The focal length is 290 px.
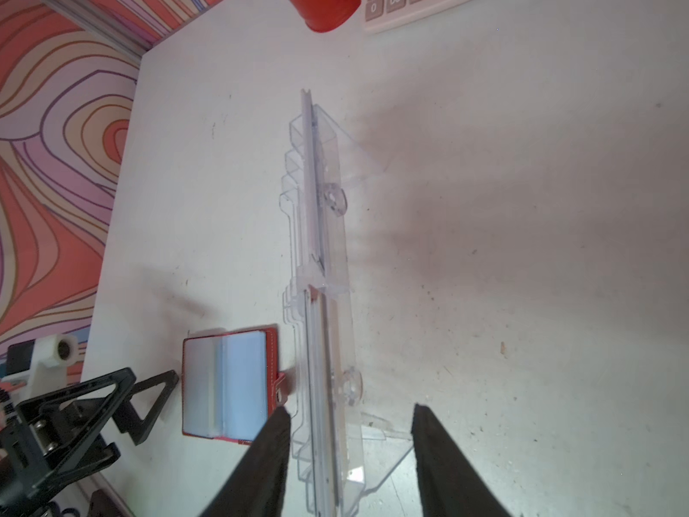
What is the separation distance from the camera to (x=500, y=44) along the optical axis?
21.0 centimetres

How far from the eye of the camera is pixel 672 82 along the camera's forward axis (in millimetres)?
157

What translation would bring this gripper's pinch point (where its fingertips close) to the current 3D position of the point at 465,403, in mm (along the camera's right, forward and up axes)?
(81, 97, -40)

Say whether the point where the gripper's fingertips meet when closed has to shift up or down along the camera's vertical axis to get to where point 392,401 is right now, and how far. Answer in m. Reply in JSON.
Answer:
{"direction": "down", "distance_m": 0.051}

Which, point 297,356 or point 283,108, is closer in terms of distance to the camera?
point 297,356

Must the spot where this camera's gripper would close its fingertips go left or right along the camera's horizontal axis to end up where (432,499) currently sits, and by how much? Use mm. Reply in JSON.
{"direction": "right", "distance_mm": 23}

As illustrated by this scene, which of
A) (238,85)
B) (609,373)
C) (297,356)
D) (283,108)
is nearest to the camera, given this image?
(609,373)

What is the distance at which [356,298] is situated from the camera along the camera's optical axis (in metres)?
0.25

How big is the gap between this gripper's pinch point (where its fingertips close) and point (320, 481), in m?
0.04

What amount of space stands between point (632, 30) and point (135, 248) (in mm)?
621

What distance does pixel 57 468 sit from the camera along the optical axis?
0.24 meters

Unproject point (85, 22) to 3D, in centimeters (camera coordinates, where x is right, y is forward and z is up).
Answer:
(-49.6, 55.5, 42.5)

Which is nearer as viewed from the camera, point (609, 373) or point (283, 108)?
point (609, 373)

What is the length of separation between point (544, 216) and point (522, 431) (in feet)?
0.41

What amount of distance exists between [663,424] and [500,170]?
15.4cm

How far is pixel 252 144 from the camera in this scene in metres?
0.35

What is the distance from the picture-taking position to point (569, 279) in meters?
0.17

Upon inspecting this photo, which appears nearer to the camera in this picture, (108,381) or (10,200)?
(108,381)

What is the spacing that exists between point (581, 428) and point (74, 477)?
40.4cm

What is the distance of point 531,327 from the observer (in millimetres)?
177

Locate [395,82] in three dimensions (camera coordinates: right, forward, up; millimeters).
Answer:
(45, 255, 146)

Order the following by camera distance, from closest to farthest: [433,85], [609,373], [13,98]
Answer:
[609,373] < [433,85] < [13,98]

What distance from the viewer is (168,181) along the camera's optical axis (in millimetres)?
457

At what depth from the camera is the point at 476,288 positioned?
7.76 inches

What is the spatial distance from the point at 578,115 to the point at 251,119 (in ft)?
1.08

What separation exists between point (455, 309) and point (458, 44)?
7.67 inches

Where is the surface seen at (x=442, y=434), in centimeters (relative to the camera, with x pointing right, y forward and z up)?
(2.6, 7.7, -4.4)
